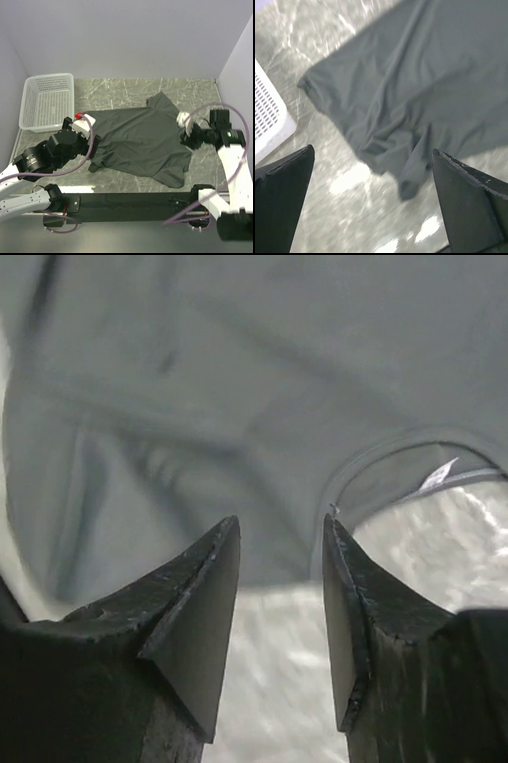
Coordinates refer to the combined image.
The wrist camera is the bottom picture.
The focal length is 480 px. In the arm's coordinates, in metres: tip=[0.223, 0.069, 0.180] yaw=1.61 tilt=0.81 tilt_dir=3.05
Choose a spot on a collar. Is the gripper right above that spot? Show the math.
Collar: pixel (408, 467)
Where the gripper would land: (256, 480)
Offset right in the picture ≈ 0.108 m
Offset up in the picture ≈ 0.008 m
Picture right, in the arm's axes = (cos(yaw), sin(yaw)) = (cos(1.61), sin(1.61)) = (-0.039, 0.999)
Picture up, in the arm's axes = (-sin(yaw), cos(yaw)) = (-0.999, -0.039)
Move = offset right × picture right + offset up × picture up = 0.108 × (-0.039, 0.999) + 0.008 × (-0.999, -0.039) = (-0.012, 0.108) m
Target = tip + move = (0.223, 0.069) + (-0.012, 0.108) = (0.211, 0.177) m
Length of the move = √((-0.012)² + 0.108²) = 0.109 m
Lined up (within 0.02 m)? 0.109 ≥ 0.02, so no
